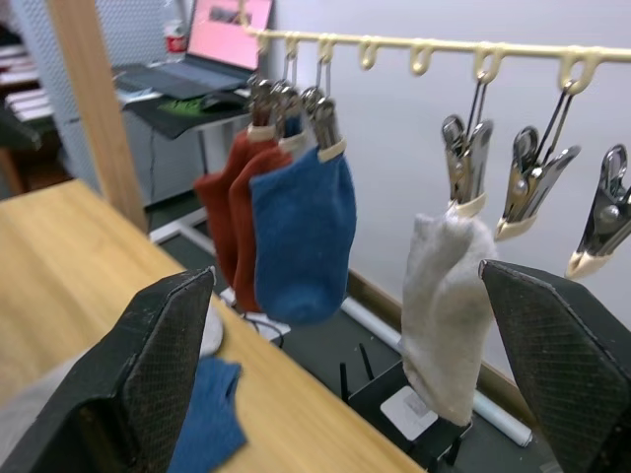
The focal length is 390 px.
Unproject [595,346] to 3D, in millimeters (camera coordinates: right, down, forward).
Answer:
(47, 19, 64)

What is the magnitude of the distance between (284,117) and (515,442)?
102.8 cm

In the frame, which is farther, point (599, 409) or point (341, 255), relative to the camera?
point (341, 255)

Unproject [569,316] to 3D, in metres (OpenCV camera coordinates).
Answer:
(0.046, 0.015, 0.070)

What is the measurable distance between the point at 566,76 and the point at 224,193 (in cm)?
27.6

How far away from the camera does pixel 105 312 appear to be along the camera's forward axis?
370 mm

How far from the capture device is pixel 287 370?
334mm

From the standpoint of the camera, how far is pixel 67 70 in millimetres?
462

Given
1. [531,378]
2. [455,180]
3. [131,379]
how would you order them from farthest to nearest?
[455,180] → [531,378] → [131,379]

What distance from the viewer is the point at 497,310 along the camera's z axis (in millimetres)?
98

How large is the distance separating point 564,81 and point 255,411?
290 mm

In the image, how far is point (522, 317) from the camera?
8.6 centimetres

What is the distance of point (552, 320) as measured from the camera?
0.244 feet

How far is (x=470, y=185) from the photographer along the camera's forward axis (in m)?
0.241

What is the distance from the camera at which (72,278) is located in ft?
1.335

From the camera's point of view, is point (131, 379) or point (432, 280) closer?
point (131, 379)

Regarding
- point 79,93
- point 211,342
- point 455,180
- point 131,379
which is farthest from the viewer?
point 79,93

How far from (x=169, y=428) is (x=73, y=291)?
15.21 inches

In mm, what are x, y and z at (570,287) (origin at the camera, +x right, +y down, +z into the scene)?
(51, 11, 76)

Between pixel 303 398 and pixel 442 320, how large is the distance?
0.414 feet

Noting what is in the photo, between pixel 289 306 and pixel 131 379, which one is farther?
pixel 289 306

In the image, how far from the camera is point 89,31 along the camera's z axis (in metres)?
0.446

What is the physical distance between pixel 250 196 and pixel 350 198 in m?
0.087
